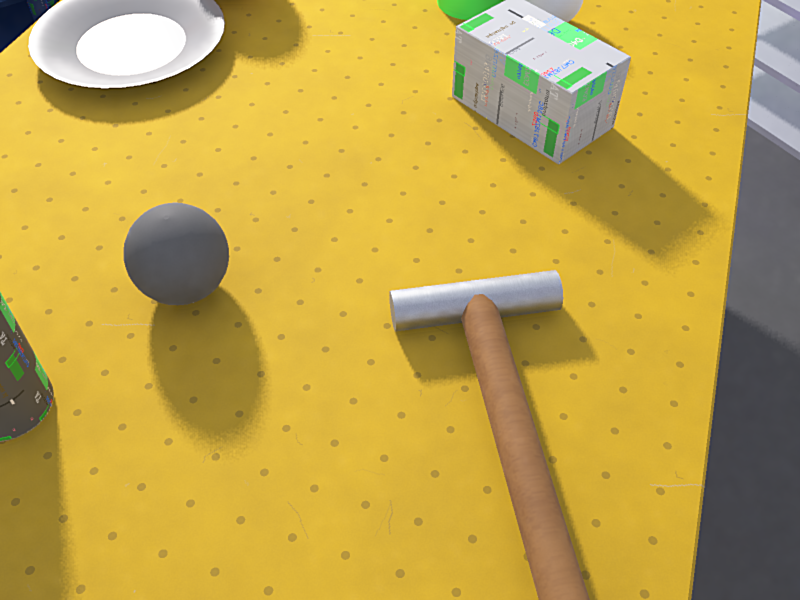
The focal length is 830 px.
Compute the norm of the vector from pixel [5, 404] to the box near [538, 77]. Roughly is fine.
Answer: roughly 421 mm
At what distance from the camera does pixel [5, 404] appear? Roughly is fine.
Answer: 467 mm or so.
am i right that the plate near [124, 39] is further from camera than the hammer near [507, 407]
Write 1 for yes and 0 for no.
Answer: 1
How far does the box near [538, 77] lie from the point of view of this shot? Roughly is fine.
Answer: I'd estimate 618 mm.
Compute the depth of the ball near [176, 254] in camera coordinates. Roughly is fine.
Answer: 512 mm or so.
